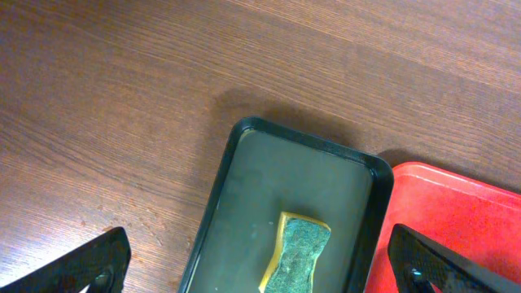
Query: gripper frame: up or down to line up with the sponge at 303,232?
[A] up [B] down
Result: B
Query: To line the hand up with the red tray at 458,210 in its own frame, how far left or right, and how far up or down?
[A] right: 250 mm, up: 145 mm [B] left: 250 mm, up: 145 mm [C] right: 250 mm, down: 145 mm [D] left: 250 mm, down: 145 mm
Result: C
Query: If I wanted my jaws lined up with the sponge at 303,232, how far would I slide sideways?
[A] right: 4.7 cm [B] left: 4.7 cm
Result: A
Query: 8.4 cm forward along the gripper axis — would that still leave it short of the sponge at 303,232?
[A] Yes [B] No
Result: A
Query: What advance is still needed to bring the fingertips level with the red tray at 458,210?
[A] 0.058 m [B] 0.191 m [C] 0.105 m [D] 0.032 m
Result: B
